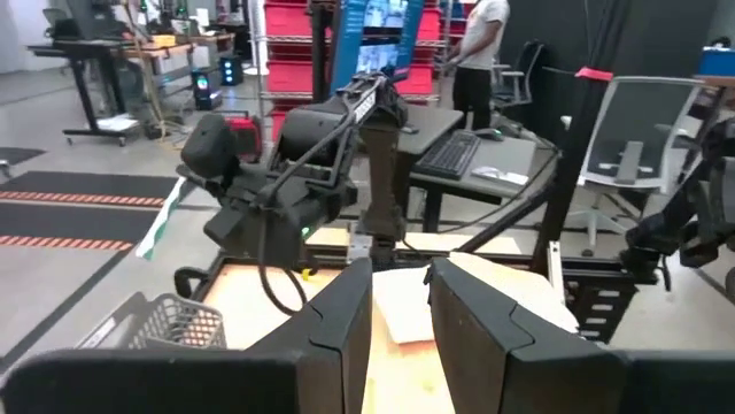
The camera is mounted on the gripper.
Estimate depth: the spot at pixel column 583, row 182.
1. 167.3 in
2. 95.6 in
2. 95.6 in

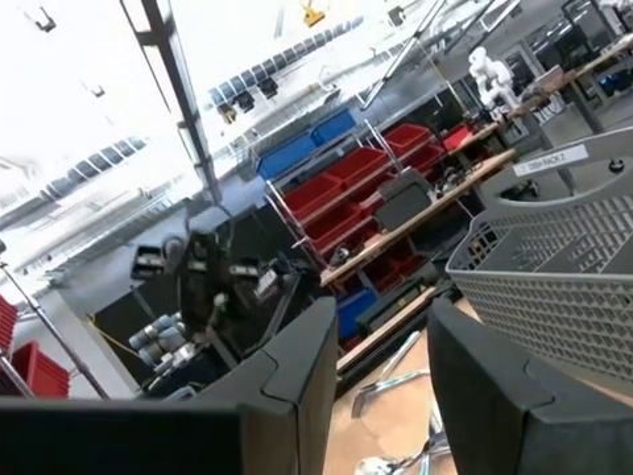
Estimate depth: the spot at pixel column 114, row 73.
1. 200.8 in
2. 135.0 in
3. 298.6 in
2. 135.0 in

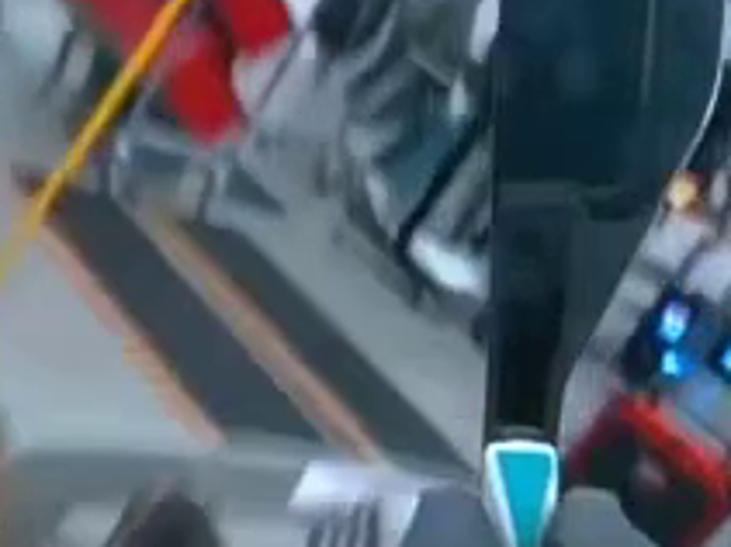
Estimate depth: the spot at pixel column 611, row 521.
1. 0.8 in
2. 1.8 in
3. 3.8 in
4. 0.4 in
3. 3.8 in

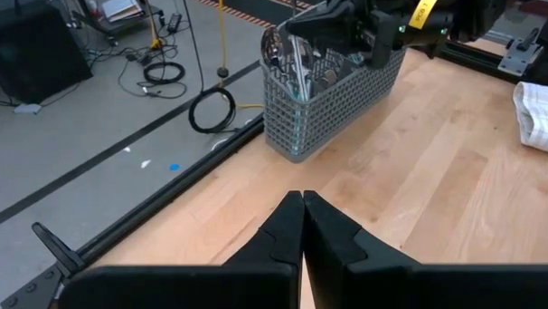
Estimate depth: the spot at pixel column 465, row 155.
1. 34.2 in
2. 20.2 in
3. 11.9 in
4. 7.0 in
2. 20.2 in

